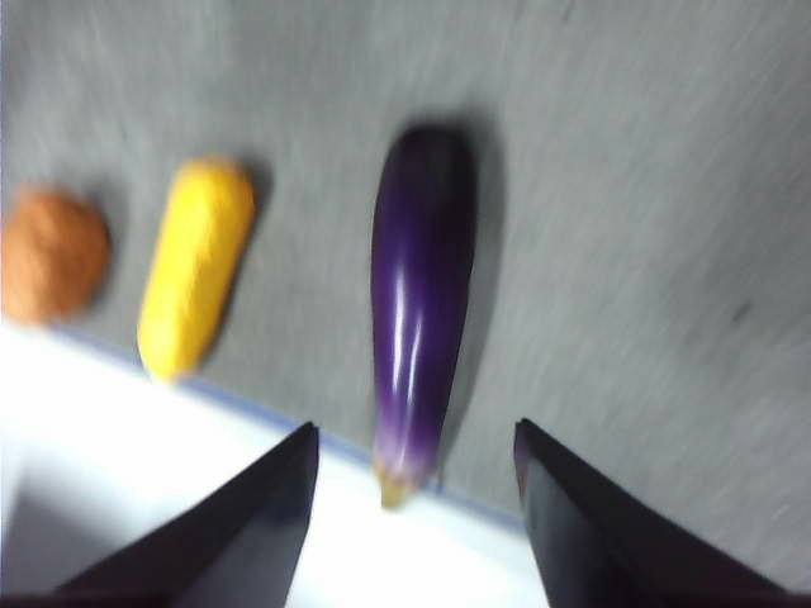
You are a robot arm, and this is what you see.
Query: how wide the eggplant is, in cm? Round it. Write numbers in words.
Result: four centimetres
Query: Depth reading at the eggplant, in cm? Round it. Write numbers in words.
Result: twenty-six centimetres
Query: Give me the longest visible dimension of the eggplant. Answer in cm. Round it. Write numbers in words.
Result: eighteen centimetres
